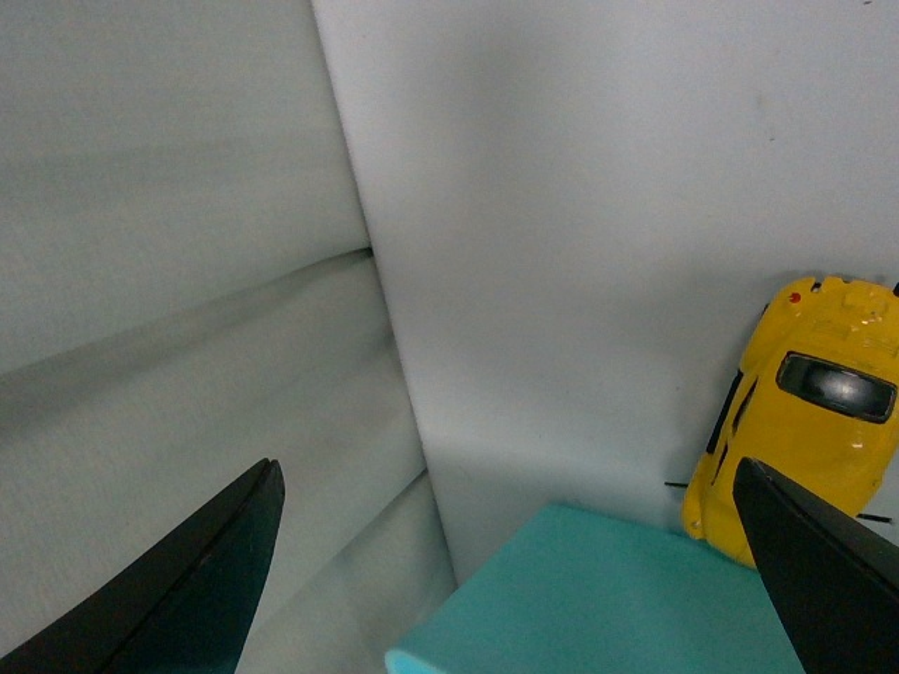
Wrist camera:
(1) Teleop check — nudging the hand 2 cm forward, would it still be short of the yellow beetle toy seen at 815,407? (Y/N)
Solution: Y
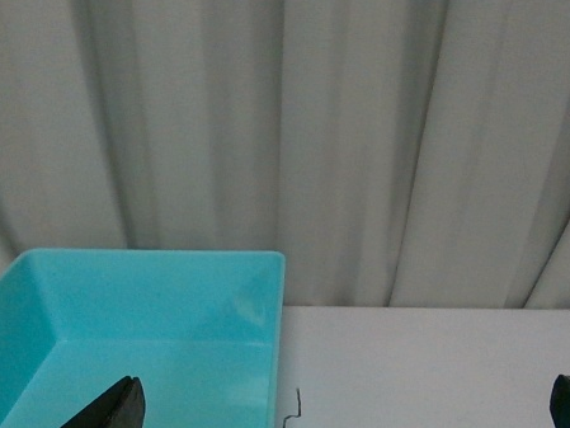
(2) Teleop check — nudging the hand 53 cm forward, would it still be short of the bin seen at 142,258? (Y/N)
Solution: N
